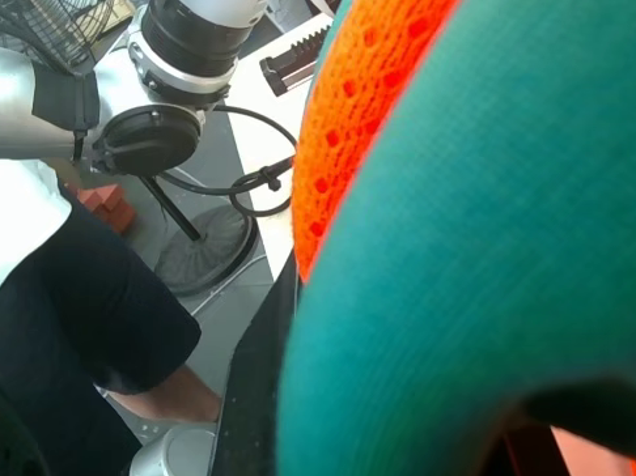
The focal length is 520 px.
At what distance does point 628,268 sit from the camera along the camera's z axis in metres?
0.049

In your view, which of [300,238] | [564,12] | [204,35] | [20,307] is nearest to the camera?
[564,12]

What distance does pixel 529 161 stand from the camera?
0.162 feet

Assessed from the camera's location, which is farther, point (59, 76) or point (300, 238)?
point (59, 76)

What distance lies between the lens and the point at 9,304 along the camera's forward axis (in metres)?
0.623

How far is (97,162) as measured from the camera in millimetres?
321

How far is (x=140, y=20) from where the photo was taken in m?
0.284

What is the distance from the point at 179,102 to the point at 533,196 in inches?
11.29

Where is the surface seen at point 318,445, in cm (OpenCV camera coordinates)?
(0.0, 2.3, 5.7)

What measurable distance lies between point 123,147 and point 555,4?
0.302 meters

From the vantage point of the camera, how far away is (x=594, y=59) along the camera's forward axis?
47 millimetres

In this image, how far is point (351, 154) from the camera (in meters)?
0.063

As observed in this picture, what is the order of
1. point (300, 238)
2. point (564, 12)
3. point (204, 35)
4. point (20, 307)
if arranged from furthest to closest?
point (20, 307)
point (204, 35)
point (300, 238)
point (564, 12)

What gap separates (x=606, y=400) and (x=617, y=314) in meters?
0.017

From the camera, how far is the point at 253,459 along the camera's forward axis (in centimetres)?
6.2

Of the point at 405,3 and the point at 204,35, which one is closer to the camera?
the point at 405,3

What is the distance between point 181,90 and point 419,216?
27.4 cm

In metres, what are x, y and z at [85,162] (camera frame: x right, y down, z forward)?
(-0.145, -0.047, 0.321)

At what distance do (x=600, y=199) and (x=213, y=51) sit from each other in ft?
0.867

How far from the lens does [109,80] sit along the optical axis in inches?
11.95

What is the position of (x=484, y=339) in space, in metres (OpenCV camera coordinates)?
(0.017, 0.010, 0.052)

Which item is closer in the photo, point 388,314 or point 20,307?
point 388,314
